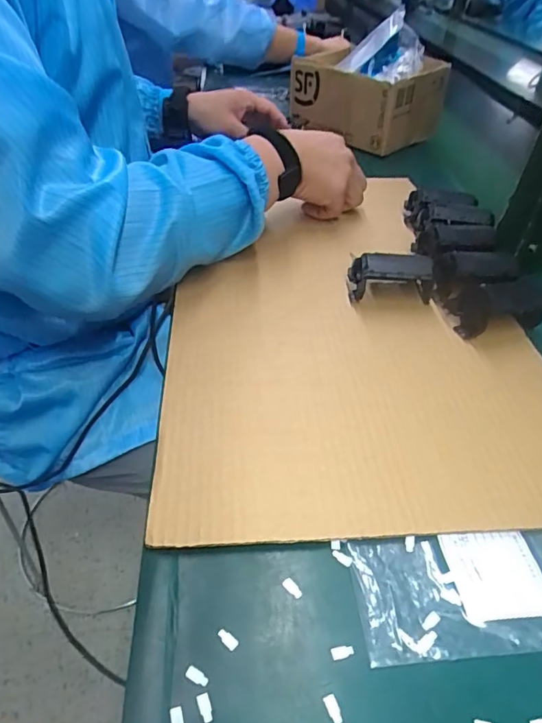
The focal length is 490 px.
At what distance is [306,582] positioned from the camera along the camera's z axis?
0.261 m

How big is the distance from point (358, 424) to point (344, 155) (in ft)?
1.085

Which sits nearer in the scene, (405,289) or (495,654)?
(495,654)

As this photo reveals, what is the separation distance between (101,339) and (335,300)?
0.266m

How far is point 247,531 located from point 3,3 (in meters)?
0.356

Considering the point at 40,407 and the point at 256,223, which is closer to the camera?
the point at 256,223

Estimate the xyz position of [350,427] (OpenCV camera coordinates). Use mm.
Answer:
(55, 45, 335)

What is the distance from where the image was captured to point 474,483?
306 mm

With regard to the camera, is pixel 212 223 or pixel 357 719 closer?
pixel 357 719

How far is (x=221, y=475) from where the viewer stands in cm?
30.1

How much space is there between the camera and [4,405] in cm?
51.8

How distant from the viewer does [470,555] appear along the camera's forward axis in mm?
273

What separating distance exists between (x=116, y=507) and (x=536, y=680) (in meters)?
0.967

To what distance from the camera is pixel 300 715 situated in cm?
21.7

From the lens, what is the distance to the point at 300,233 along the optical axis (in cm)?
54.3

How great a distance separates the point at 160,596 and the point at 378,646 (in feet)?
0.366

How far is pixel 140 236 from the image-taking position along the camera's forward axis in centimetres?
37.2

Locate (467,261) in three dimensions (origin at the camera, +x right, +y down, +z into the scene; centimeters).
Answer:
(17.3, -8.8, 43.0)

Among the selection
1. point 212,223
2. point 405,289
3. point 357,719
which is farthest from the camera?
point 405,289

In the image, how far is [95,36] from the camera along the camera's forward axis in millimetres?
403

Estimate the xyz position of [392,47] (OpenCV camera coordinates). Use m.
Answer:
(0.186, -0.480, 0.748)

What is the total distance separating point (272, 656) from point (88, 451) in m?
0.370

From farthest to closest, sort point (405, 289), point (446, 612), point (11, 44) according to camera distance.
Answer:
point (405, 289), point (11, 44), point (446, 612)
